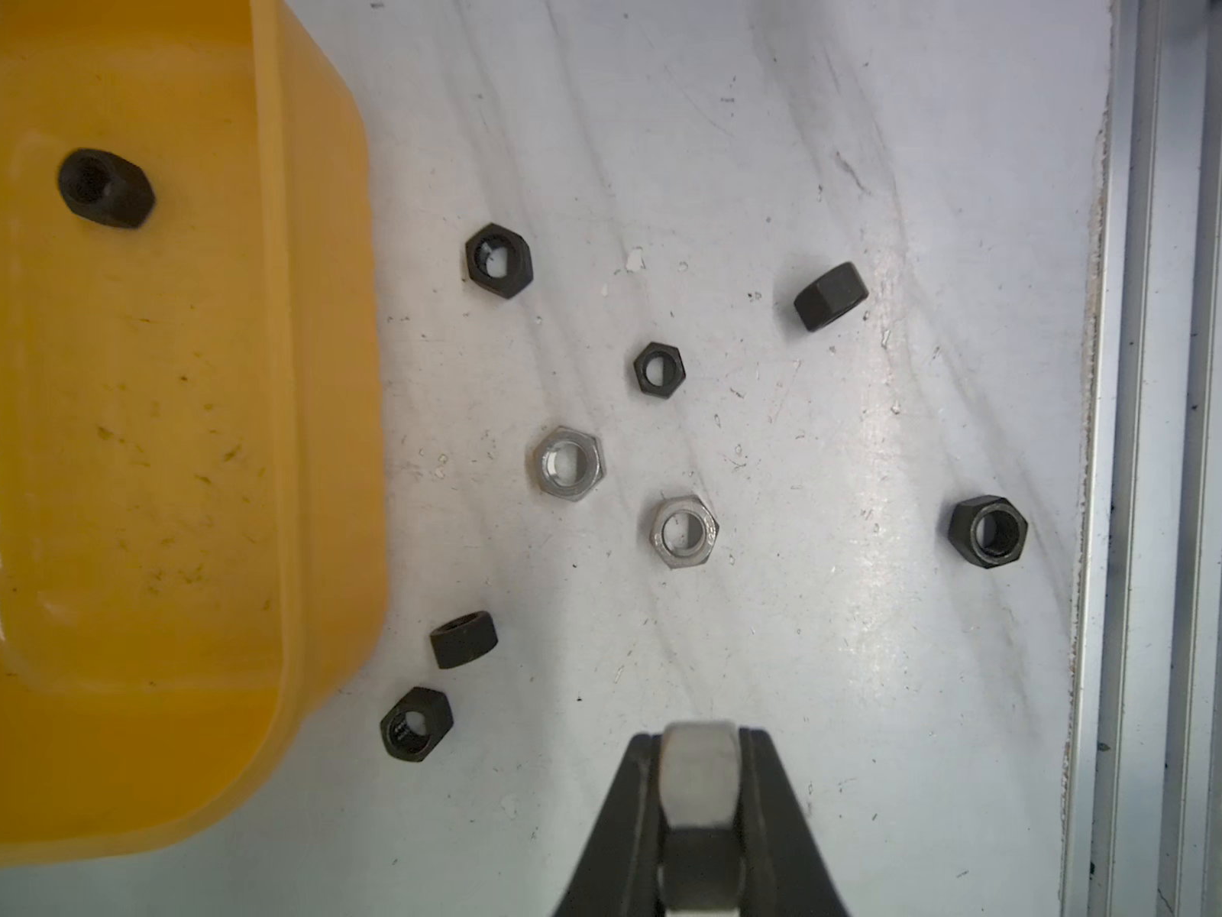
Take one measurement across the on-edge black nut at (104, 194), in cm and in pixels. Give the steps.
True size: about 2.2 cm
Opposite edges: (95, 222), (117, 156)
Size in the image = sqrt((117 - 95)^2 + (222 - 156)^2) = 70 px
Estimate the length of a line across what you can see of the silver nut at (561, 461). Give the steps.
True size: about 2.6 cm
Opposite edges: (534, 453), (604, 475)
Size in the image = sqrt((604 - 534)^2 + (475 - 453)^2) = 73 px
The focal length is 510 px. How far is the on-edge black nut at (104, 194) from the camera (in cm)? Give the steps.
Distance from the camera = focal length * true size / size in the image = 510 * 2.2 / 70 = 16.0 cm
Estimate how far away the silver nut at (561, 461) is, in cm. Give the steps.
Distance from the camera = focal length * true size / size in the image = 510 * 2.6 / 73 = 18.2 cm
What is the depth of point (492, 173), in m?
0.187
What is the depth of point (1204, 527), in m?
0.213
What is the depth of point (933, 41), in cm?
19.6
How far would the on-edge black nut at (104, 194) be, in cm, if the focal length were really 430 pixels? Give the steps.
Distance from the camera = focal length * true size / size in the image = 430 * 2.2 / 70 = 13.5 cm
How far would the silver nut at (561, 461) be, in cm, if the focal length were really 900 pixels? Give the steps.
Distance from the camera = focal length * true size / size in the image = 900 * 2.6 / 73 = 32.1 cm
